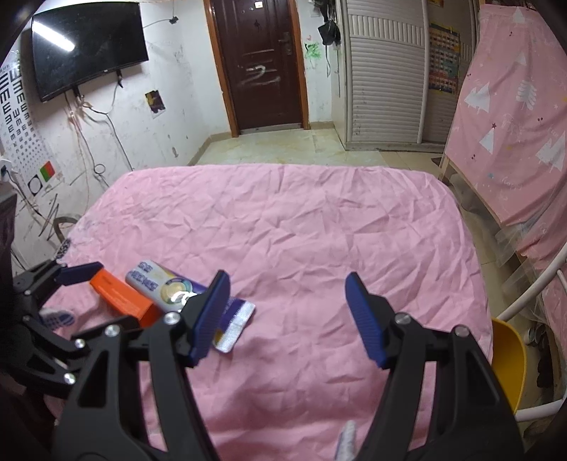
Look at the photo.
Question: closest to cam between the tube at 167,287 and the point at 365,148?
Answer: the tube at 167,287

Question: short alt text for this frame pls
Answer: Robot grippers over a cloth-covered surface

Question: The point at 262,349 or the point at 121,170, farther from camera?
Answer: the point at 121,170

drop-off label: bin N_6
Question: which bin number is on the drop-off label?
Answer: The drop-off label says bin N_6.

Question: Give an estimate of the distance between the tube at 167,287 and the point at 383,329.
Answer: about 6.0 inches

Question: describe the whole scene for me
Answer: Black robot grippers with blue fingertips reach over a surface covered in wrinkled pink cloth, with an orange item and a blue and white item at the left. Behind it are a dark brown door, a wall-mounted screen and a louvred white door or cabinet. A pink curtain with white tree shapes hangs on the right, above a yellow tub.

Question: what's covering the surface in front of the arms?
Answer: wrinkled pink cloth

